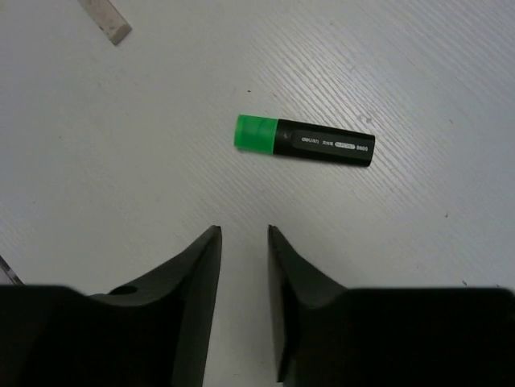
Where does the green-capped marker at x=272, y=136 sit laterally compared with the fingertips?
right: 1.7cm
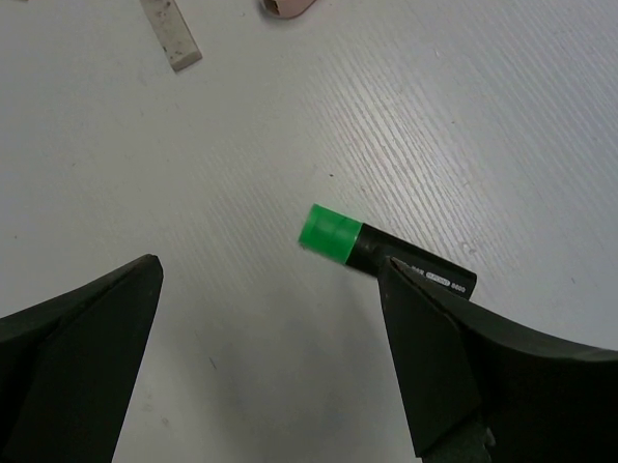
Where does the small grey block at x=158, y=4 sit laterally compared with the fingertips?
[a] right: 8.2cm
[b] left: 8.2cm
[b]
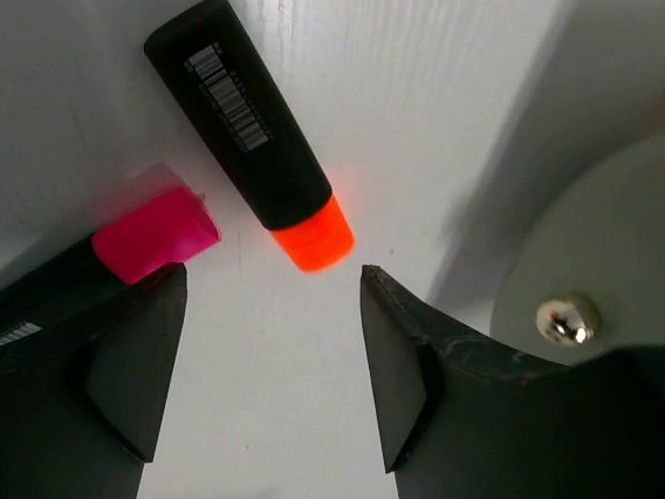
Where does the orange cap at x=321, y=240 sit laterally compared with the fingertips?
right: 1.8cm
